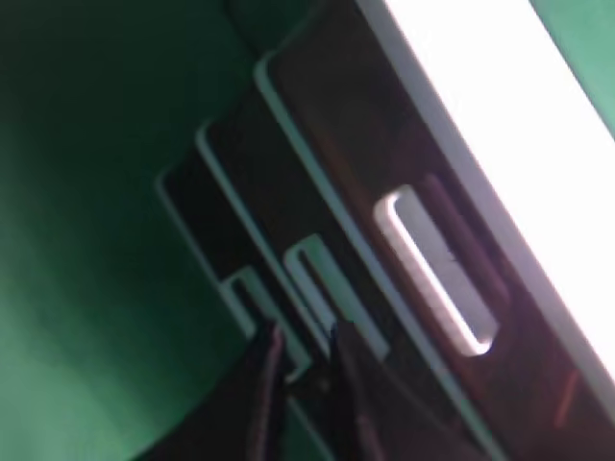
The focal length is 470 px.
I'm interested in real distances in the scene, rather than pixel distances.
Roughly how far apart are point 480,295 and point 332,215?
4.49 inches

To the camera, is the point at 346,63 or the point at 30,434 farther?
the point at 30,434

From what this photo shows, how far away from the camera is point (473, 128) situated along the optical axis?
0.828 ft

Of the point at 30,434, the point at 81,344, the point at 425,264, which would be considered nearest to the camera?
the point at 425,264

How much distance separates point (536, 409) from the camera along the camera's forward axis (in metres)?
0.304

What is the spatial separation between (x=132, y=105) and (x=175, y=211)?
0.124 m

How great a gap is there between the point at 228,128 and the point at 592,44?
298 mm

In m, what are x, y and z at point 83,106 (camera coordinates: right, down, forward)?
(-0.218, -0.103, 0.457)

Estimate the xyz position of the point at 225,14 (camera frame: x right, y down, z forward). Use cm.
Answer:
(-11.2, -26.3, 62.9)

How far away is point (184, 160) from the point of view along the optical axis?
437 mm

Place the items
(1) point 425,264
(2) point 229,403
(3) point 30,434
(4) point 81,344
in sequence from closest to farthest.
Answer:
1. (2) point 229,403
2. (1) point 425,264
3. (3) point 30,434
4. (4) point 81,344

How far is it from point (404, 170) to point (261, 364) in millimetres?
219

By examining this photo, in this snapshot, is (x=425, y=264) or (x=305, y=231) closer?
(x=425, y=264)

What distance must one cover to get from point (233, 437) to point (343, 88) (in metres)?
0.259

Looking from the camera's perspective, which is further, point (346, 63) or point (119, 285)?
point (119, 285)

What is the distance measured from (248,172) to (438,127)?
0.580ft

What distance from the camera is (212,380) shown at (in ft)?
1.419

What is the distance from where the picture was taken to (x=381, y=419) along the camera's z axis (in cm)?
7.5

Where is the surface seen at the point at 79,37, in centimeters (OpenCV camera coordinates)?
(-23.4, -17.8, 48.2)

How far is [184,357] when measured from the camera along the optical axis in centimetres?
42.4

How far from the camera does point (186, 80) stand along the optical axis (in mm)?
548

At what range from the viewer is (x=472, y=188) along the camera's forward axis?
25.1cm

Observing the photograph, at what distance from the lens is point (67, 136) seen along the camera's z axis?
1.432ft
